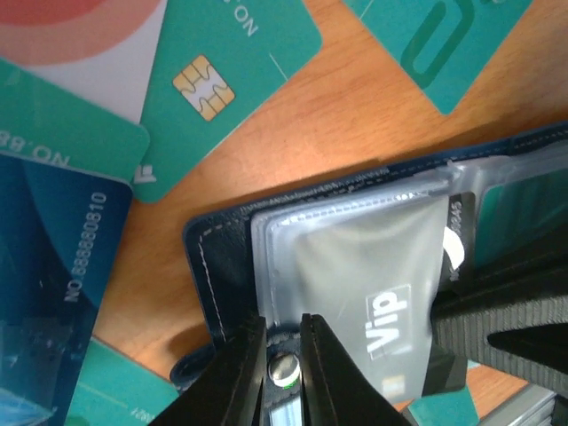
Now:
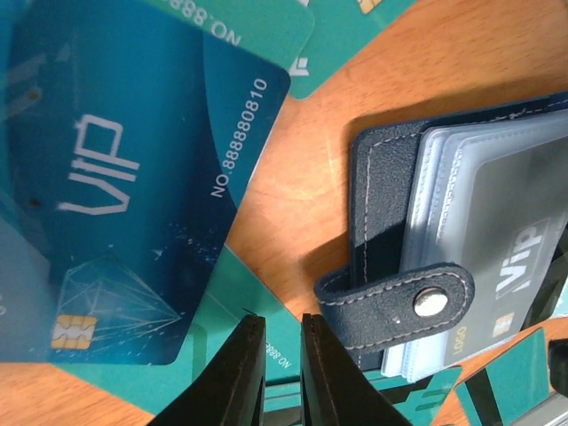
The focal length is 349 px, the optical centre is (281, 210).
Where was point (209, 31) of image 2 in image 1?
[29, 157]
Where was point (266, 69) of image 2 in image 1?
[102, 184]
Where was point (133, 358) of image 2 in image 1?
out of view
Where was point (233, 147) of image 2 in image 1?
[81, 255]
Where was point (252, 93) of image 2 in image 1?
[91, 206]
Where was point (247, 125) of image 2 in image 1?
[92, 234]
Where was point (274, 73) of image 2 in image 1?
[112, 186]
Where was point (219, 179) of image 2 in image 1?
[71, 285]
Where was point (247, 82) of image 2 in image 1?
[83, 197]
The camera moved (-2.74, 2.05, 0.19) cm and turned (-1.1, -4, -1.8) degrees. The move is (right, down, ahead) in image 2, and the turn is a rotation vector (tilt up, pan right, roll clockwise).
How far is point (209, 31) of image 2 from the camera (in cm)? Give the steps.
Same point in image 1: (29, 157)
Lens distortion: small
Without the rotation = (29, 157) rotated by (1.1, 4, 1.8) degrees = (65, 146)
Parallax in x = 65 − 209 = -144 px
Pixels from centre = 65 − 281 = -216 px
Depth = (focal length × move right − pixels from centre × move ahead) / parallax = (349 × (-2.74) − (-216) × 0.19) / (-144) = (-956.26 − (-41.04)) / (-144) = -915.22 / (-144) = 6.4 cm
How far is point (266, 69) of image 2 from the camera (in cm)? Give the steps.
Same point in image 1: (102, 184)
Lens distortion: small
Without the rotation = (102, 184) rotated by (1.1, 4, 1.8) degrees = (132, 173)
Parallax in x = 132 − 266 = -134 px
Pixels from centre = 132 − 281 = -149 px
Depth = (focal length × move right − pixels from centre × move ahead) / parallax = (349 × (-2.74) − (-149) × 0.19) / (-134) = (-956.26 − (-28.31)) / (-134) = -927.95 / (-134) = 6.9 cm
